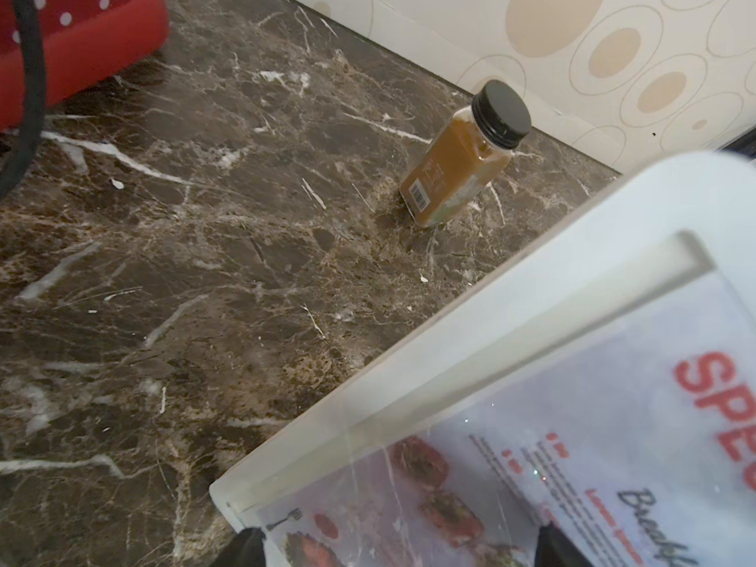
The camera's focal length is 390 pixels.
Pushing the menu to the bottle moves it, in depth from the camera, farther
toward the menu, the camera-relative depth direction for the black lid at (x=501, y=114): closer
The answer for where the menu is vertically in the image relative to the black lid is down.
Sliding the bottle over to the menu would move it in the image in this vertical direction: down.
